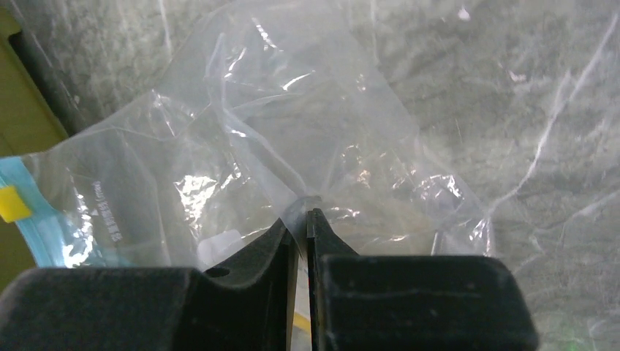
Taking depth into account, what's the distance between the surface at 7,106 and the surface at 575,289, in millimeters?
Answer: Looks like 430 millimeters.
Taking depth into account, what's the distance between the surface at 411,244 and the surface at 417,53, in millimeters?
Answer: Looks like 109 millimeters.
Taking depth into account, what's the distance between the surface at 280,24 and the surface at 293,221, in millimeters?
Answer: Looks like 111 millimeters.
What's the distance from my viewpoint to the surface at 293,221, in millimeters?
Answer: Maybe 127 millimeters.
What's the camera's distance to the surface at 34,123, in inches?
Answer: 11.2 inches or so.
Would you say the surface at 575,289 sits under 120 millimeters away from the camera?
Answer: No
